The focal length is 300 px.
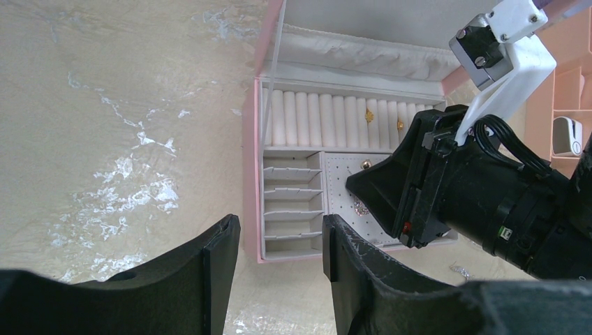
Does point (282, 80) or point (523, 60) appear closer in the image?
point (523, 60)

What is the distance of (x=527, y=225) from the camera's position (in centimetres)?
15.9

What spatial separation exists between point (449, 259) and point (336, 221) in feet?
1.23

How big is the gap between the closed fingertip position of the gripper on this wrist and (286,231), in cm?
15.7

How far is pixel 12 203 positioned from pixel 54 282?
1.084 ft

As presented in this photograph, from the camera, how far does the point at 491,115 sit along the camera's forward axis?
0.17m

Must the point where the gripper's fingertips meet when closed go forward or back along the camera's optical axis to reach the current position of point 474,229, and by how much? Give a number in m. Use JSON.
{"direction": "forward", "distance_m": 0.035}

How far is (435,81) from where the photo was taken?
0.35 m

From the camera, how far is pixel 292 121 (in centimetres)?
30.0

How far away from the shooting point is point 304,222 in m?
0.31

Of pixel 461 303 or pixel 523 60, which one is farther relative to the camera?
pixel 523 60

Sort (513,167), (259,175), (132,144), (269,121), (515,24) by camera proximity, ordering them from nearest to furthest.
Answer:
1. (515,24)
2. (513,167)
3. (259,175)
4. (269,121)
5. (132,144)

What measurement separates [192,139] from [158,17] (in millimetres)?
144

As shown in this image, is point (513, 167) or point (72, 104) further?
point (72, 104)

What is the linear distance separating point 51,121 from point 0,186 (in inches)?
2.85

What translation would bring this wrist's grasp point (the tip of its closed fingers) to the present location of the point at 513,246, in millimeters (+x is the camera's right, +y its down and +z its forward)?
(126, 17, 17)

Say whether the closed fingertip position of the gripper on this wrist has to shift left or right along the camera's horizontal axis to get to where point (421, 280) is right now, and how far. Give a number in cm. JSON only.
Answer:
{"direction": "right", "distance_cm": 3.6}

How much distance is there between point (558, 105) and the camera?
19.40 inches

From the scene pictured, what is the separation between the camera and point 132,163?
1.017ft

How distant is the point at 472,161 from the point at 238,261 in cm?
25.3

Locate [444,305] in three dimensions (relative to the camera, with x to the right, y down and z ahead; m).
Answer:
(0.019, 0.018, 0.040)

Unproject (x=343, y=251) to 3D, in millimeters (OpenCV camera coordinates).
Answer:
(14, 27, 100)

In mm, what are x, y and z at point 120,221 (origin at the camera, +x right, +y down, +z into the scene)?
(-182, 52, 300)

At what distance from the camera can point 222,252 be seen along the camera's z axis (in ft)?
0.36

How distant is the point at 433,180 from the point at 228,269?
0.14m

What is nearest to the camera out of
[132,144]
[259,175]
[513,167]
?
[513,167]

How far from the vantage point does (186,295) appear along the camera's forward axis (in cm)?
7.6
